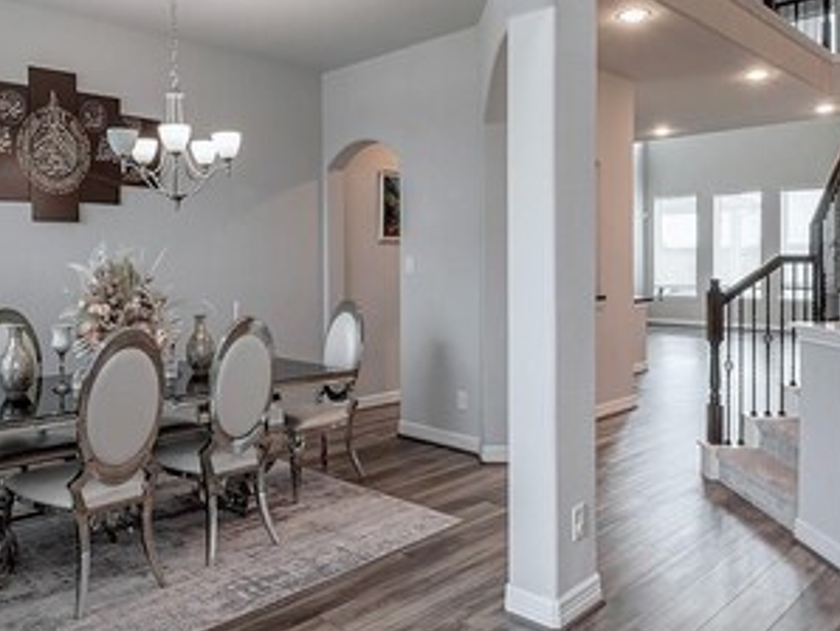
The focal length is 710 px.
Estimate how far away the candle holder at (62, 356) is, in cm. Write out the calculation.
Endpoints: (62, 320), (62, 396)
Physical span ~ 37.6 cm
Span in the image = 396 - 320 = 76 px
Distance from the camera = focal length * physical span / span in the image = 710 * 37.6 / 76 = 351.3 cm
